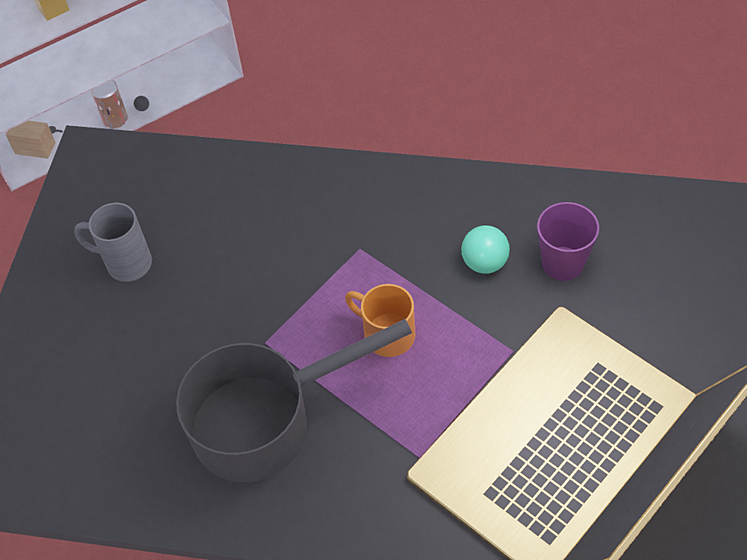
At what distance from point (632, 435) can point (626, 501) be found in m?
0.16

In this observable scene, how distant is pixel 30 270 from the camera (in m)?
1.82

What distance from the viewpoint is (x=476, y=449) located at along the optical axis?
159.5cm

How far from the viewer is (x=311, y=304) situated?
68.98 inches

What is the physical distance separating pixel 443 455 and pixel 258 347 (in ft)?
0.97

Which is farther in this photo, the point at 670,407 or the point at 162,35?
the point at 162,35

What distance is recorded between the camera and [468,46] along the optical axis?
9.984 feet

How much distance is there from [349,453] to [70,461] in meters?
0.40

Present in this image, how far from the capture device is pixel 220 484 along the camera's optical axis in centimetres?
160.2

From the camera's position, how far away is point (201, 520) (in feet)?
5.16

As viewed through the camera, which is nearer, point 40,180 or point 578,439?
point 578,439

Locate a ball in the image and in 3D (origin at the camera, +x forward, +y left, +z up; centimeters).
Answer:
(485, 249), at (171.3, -16.5, 4.5)

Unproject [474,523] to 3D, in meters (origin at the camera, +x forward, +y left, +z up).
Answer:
(1.537, -0.134, -0.322)

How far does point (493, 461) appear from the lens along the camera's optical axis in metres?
1.58

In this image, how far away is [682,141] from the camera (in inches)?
111.27

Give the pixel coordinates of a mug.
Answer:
[123,250]

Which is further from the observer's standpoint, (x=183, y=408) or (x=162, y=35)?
(x=162, y=35)

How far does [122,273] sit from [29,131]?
1.23 metres

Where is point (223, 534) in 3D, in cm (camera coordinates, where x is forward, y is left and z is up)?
(156.1, 20.2, -34.3)
